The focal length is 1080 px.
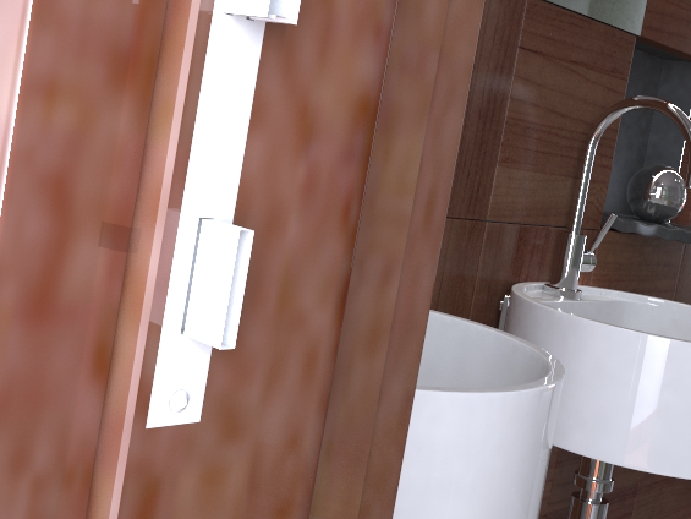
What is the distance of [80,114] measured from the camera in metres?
0.23

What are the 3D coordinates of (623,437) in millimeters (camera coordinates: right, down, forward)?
(338, 217, 1310)

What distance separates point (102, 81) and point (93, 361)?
2.4 inches

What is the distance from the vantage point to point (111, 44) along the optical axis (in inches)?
9.0

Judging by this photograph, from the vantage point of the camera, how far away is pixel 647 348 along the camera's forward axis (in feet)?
4.24

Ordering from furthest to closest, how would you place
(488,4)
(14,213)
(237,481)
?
(488,4), (237,481), (14,213)

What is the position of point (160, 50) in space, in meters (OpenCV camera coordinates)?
(-0.04, -0.05, 0.24)

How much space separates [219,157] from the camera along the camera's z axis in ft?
0.80

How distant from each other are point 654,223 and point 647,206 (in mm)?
35

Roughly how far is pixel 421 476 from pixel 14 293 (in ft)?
2.13

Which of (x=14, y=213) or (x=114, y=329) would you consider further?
(x=114, y=329)

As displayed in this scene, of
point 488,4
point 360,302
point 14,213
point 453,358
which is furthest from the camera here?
point 488,4

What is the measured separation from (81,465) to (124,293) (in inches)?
1.5

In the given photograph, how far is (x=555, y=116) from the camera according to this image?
157 centimetres

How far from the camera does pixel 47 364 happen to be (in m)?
0.24

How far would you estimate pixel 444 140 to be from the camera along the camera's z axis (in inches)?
13.7

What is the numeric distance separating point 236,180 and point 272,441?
0.07 m

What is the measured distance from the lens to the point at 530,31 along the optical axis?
1483 mm

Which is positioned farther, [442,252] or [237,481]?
[442,252]

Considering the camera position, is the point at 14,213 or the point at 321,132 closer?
the point at 14,213

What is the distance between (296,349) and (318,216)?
0.03 m

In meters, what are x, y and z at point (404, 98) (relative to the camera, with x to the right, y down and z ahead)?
(0.02, -0.05, 0.32)

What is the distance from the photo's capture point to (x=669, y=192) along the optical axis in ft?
5.82
